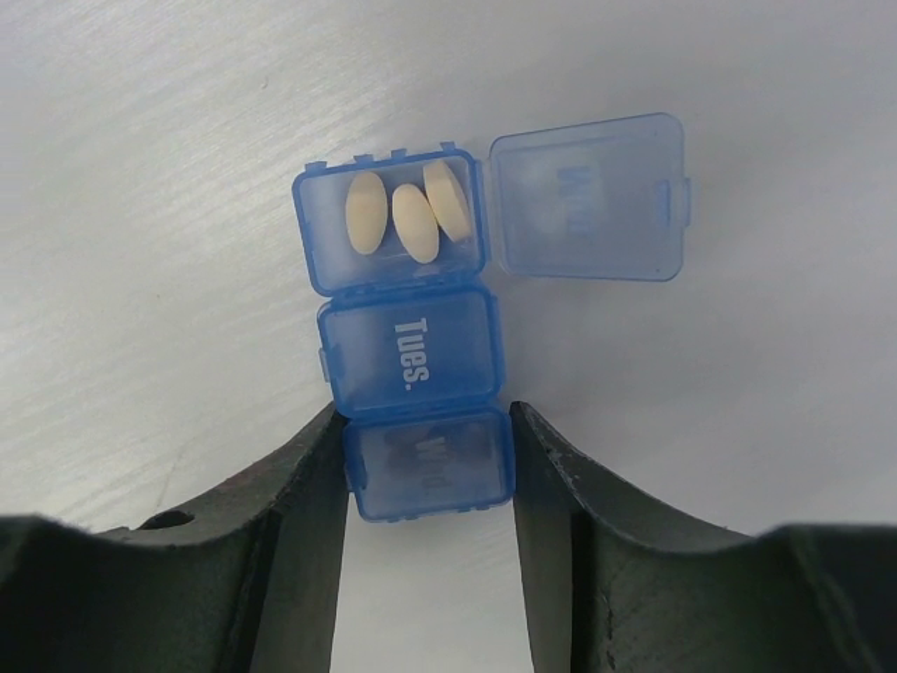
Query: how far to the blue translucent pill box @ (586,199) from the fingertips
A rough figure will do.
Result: 3 in
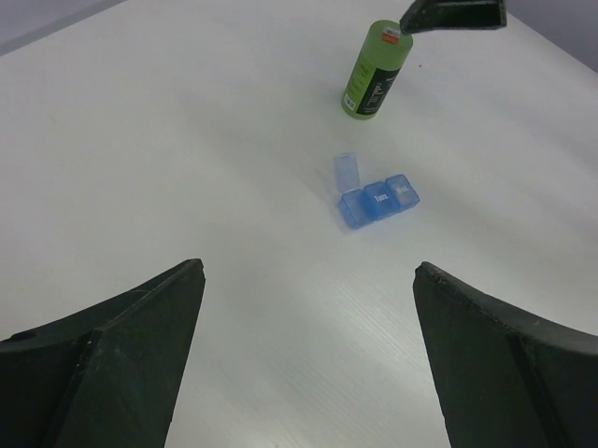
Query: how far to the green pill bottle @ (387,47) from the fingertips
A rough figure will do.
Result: 12 in
